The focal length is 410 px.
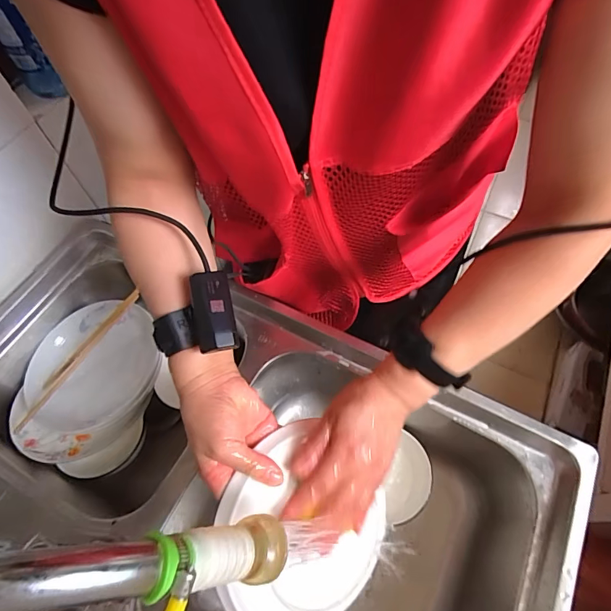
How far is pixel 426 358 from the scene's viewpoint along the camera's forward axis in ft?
1.186

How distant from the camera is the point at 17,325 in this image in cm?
59.4

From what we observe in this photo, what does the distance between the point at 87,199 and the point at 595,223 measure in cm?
68.3

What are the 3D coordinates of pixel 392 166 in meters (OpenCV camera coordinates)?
(0.066, -0.106, 0.312)

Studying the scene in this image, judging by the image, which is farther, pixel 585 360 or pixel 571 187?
pixel 585 360

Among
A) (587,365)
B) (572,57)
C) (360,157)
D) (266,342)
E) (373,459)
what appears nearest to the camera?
(572,57)

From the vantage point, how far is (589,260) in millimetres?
308

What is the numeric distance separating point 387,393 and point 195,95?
28.3 centimetres

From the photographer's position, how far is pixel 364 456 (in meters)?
0.362

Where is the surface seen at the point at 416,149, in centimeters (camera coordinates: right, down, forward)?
(8.1, -11.4, 29.7)

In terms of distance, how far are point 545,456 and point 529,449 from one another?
1.7 cm

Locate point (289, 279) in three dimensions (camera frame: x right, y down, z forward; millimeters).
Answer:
(-21, -33, 517)

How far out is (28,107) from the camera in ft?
1.728

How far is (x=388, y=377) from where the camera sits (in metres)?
0.378

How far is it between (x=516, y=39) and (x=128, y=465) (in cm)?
66.0

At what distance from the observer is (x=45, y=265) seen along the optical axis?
0.618 meters

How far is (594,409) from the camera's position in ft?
3.624

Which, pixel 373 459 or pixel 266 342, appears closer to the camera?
pixel 373 459

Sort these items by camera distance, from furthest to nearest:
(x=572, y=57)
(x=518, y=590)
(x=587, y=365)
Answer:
(x=587, y=365) → (x=518, y=590) → (x=572, y=57)

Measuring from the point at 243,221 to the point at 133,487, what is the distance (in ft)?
1.410

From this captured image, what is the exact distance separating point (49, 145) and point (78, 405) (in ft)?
1.203

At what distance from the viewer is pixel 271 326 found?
56.1cm

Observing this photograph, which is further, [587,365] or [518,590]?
[587,365]
